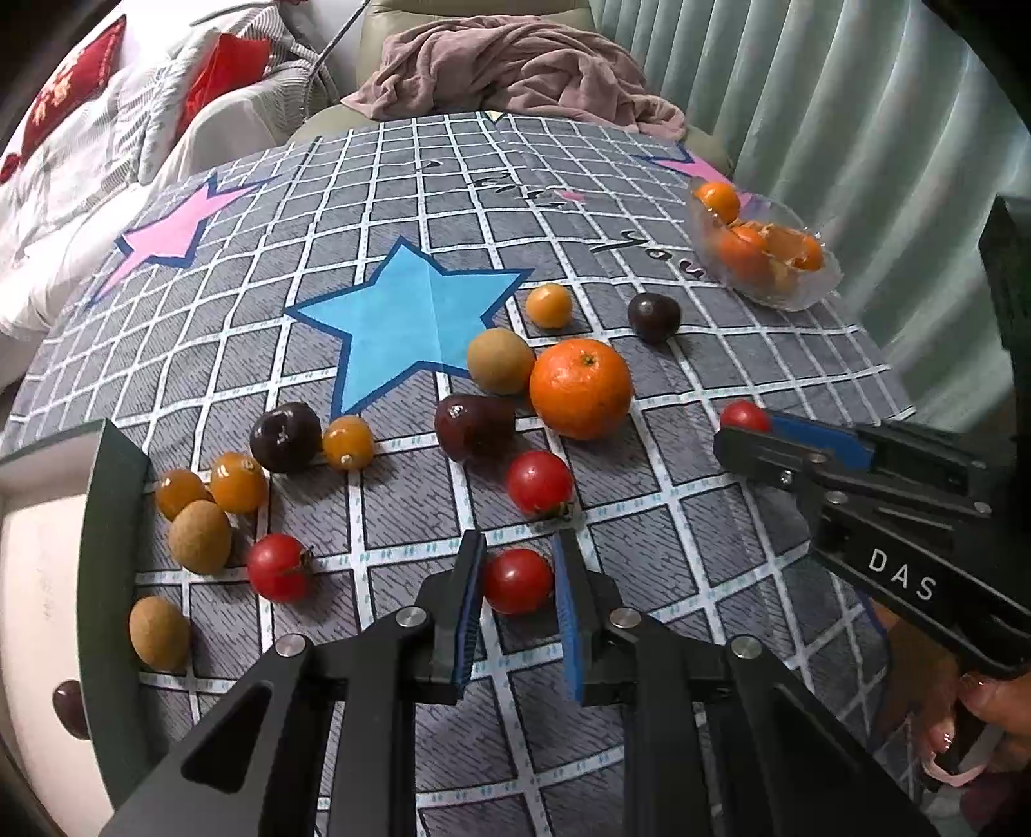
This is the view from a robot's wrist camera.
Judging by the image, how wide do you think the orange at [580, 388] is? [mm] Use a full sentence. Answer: Width-wise, the orange at [580, 388] comes in at 37 millimetres.
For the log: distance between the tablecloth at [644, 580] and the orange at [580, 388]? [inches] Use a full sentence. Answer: Between the tablecloth at [644, 580] and the orange at [580, 388], the distance is 2.8 inches.
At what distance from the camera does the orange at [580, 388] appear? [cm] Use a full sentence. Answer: The z-distance from the camera to the orange at [580, 388] is 13.5 centimetres.
